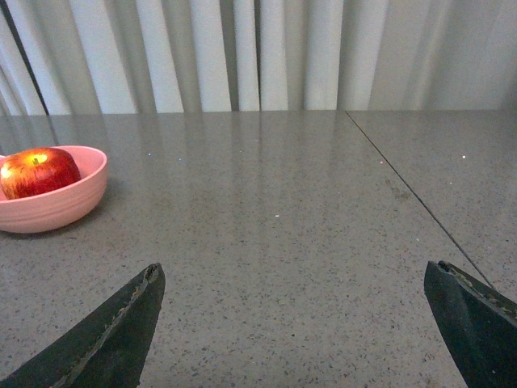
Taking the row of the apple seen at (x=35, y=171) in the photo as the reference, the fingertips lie below it.
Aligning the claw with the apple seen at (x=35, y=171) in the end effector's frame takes 22.5 centimetres to the left and 6.3 centimetres down.
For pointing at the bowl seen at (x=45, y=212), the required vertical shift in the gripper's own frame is down.
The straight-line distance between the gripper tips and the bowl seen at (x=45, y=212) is 27.4 centimetres.
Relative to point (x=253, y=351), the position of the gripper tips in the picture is higher.
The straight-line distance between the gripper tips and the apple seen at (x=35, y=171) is 30.9 centimetres.
